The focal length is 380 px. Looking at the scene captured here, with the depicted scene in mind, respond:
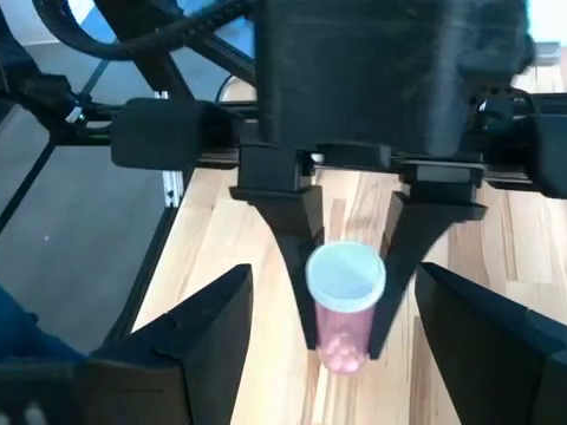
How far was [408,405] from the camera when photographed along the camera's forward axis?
342mm

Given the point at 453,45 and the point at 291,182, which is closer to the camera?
the point at 453,45

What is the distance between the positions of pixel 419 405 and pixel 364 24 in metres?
0.357

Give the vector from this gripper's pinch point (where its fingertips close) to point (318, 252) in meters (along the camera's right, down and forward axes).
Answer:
(-0.004, -0.005, 0.022)

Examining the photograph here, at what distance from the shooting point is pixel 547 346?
0.059m

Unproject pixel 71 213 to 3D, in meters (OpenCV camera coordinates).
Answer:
(-0.952, 0.003, 1.762)

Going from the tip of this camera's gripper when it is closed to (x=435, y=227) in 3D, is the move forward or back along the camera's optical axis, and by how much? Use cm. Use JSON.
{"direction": "forward", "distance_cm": 3.5}

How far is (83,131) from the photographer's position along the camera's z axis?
645 millimetres

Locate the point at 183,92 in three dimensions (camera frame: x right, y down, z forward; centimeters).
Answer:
(-13.0, -15.7, 50.6)

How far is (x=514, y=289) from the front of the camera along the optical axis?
36.9 cm

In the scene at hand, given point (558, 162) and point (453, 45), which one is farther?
point (558, 162)

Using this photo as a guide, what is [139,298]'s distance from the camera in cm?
47.0

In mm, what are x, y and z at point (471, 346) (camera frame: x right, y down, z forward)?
(39, 27, 76)

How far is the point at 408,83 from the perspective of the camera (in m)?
0.076

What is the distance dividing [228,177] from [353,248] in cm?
42.1

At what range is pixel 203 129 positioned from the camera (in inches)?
5.08

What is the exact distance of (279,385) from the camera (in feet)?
1.245

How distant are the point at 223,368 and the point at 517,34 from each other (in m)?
0.087

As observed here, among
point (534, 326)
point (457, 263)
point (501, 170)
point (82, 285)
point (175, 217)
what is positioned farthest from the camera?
point (82, 285)

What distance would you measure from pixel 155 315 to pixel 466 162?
408 mm

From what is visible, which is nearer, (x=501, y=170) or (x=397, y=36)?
(x=397, y=36)

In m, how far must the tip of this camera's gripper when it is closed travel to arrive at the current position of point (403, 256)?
0.049

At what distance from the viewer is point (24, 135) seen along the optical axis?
216.7cm

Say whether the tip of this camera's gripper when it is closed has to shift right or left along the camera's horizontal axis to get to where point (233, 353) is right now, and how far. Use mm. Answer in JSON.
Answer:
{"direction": "left", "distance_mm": 27}

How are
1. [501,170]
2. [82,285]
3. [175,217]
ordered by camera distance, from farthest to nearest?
[82,285] > [175,217] > [501,170]

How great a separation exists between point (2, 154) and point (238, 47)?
222.7 cm

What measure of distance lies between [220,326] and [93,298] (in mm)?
1618
